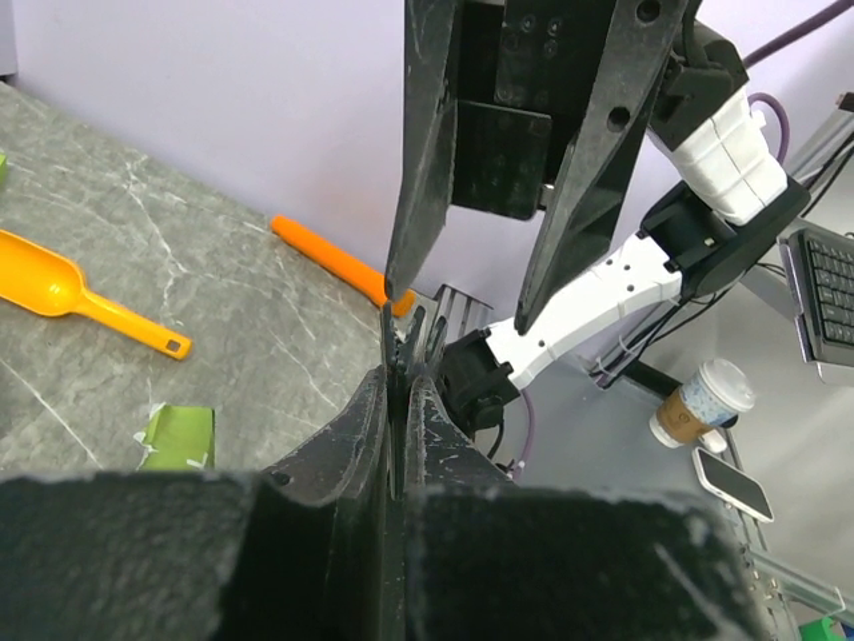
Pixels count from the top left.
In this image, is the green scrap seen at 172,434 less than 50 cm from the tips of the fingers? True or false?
true
